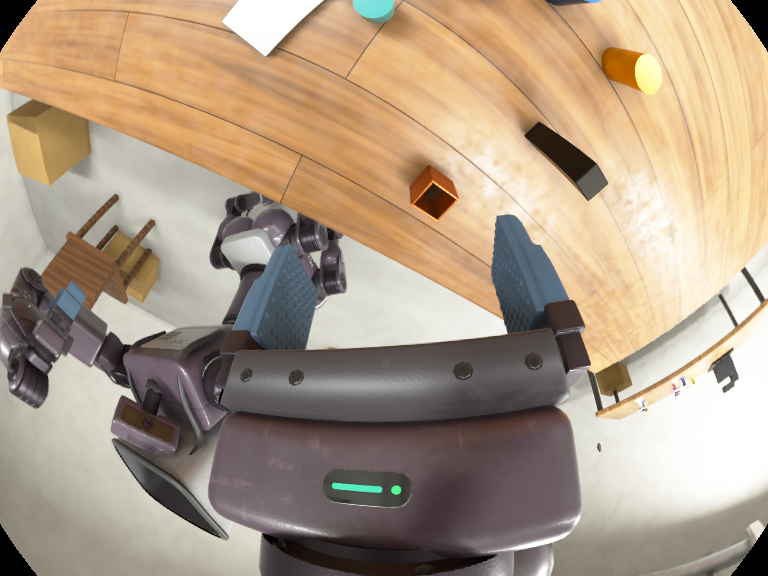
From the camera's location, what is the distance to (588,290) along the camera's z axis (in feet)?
1.91

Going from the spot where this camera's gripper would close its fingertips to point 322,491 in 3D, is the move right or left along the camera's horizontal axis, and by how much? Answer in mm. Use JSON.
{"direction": "left", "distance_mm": 19}

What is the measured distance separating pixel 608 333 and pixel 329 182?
1.02 m

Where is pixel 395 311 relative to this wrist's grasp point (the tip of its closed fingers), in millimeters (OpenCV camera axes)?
(80, 189, 1888)

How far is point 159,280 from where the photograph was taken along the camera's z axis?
1891 mm

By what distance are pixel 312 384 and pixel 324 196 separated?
0.42m

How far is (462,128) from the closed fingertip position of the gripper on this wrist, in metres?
0.32

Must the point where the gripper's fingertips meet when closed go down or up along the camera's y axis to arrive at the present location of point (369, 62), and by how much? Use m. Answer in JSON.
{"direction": "up", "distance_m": 0.284}

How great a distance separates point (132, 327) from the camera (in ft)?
7.02

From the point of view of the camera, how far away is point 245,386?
6.8 centimetres

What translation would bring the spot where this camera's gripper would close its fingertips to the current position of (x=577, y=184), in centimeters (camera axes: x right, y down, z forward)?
(20.3, -9.8, 9.7)

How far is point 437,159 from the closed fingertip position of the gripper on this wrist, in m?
0.32

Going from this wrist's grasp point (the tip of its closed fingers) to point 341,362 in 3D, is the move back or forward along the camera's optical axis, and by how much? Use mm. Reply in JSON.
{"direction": "back", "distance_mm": 62}

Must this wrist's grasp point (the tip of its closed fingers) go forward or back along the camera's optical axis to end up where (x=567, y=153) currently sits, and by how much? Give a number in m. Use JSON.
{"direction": "forward", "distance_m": 0.114}

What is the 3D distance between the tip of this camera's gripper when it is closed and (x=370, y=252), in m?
1.48

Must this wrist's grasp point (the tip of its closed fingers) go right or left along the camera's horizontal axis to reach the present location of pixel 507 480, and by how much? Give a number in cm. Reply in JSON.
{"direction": "right", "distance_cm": 1.9}

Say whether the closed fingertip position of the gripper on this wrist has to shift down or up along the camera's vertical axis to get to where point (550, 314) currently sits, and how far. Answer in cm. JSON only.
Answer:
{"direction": "down", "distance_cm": 2.2}

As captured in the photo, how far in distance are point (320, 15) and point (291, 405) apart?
0.42m

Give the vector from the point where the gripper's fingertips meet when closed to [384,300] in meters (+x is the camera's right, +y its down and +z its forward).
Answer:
(-0.002, 0.103, 1.795)

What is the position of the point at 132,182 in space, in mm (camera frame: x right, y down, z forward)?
(-1662, -697, 1148)
